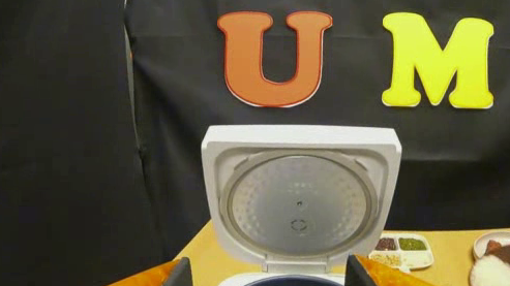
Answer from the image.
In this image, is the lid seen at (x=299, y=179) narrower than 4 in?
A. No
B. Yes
A
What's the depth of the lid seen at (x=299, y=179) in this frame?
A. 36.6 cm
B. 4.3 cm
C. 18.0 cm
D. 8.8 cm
A
